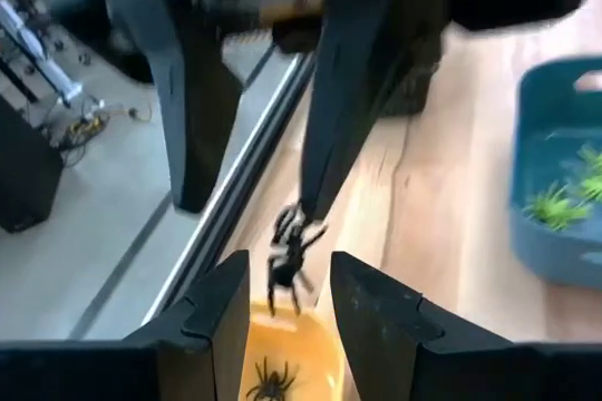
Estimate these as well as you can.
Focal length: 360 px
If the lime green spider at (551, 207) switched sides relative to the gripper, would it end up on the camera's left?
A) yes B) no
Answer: A) yes
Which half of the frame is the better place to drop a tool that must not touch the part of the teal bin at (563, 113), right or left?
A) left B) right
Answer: A) left
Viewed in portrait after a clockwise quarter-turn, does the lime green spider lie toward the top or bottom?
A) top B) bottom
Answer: B) bottom
